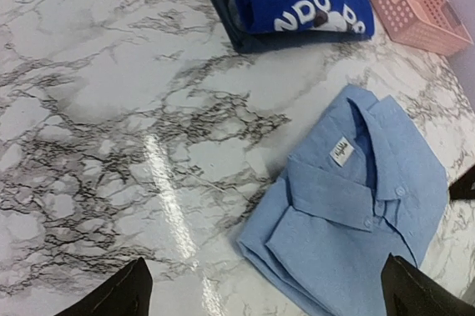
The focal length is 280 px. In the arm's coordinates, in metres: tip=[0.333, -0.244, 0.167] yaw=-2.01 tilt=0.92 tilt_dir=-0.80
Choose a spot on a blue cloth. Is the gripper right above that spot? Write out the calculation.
Blue cloth: pixel (320, 234)
Going straight down, the gripper lands at: (191, 259)
Error right in the picture ≈ 0.114 m
Error up in the picture ≈ 0.023 m
Picture right, in the arm's axes = (cos(yaw), sin(yaw)) = (cos(-2.01), sin(-2.01)) = (-0.425, -0.905)
Picture up, in the arm's axes = (-sin(yaw), cos(yaw)) = (0.905, -0.425)
Move = error right * picture right + error up * picture up = 0.114 * (-0.425, -0.905) + 0.023 * (0.905, -0.425) = (-0.028, -0.113) m
Target = tip + move = (0.333, -0.244) + (-0.028, -0.113) = (0.305, -0.357) m
Distance to move = sqrt((-0.028)^2 + (-0.113)^2) = 0.116 m
Lined up (within 0.02 m)? 0.116 >= 0.02, so no
